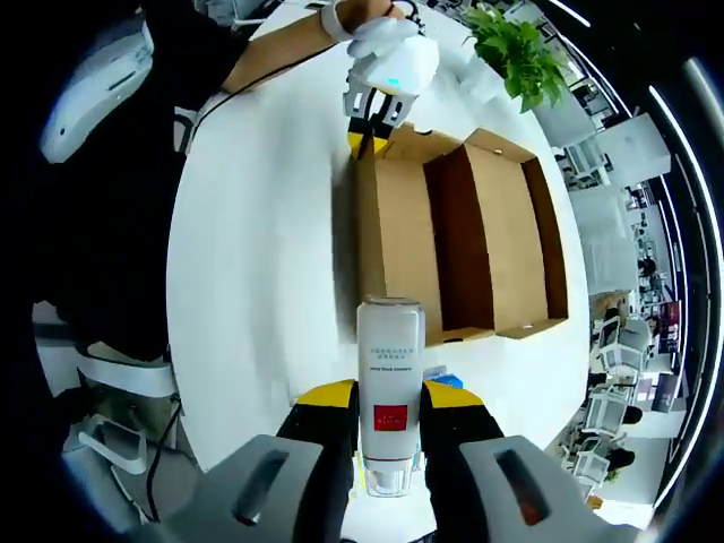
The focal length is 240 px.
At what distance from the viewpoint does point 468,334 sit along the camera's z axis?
273 millimetres

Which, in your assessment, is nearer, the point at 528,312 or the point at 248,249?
the point at 248,249

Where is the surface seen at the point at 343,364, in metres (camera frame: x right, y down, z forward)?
(-0.047, 0.114, 0.289)

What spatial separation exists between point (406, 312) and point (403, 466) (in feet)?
0.279

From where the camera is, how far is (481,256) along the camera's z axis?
1.014 feet

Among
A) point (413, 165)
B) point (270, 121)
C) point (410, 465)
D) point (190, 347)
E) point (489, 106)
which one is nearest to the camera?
point (410, 465)

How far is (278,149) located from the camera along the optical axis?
0.957 ft

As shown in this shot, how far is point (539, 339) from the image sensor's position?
18.74 inches

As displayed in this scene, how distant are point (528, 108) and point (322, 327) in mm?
778

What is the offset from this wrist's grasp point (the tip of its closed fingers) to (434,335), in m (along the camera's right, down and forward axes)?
(0.063, 0.025, 0.183)

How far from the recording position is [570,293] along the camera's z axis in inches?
23.43

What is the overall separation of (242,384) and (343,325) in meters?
0.153

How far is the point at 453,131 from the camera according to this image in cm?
45.3

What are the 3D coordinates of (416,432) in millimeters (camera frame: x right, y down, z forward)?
(18, 77, 98)

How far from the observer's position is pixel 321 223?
30.5cm

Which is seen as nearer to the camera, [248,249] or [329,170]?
[248,249]

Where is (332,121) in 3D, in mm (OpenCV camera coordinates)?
(-80, -260, 334)

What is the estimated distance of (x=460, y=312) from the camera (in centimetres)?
34.0

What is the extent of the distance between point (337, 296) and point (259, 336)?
11.2 centimetres

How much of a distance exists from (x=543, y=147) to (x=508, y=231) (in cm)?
79.2

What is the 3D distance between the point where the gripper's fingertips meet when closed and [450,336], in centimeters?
16.7

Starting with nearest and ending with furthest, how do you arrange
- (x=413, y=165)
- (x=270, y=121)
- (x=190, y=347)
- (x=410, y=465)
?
1. (x=410, y=465)
2. (x=190, y=347)
3. (x=270, y=121)
4. (x=413, y=165)

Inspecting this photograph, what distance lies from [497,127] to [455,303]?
58.8 cm

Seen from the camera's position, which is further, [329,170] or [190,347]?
[329,170]

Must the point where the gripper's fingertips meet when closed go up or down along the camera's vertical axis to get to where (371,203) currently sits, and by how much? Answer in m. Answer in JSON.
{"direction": "up", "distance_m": 0.136}

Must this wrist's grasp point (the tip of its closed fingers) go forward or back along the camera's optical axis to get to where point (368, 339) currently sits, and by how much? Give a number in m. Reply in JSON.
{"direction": "back", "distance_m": 0.029}

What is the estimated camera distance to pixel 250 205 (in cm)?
26.8
